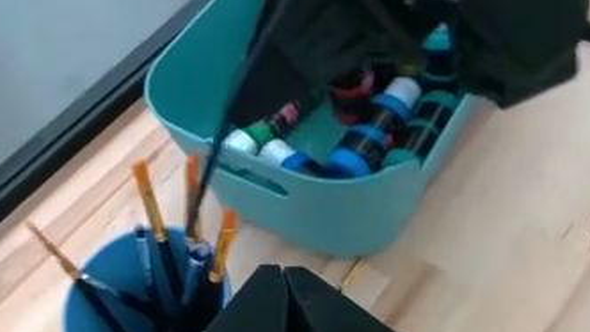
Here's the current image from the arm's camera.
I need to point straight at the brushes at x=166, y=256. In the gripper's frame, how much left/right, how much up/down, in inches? 1.8 in to the left, then 3.1 in down
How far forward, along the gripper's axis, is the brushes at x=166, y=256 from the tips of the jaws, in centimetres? 17.9 cm
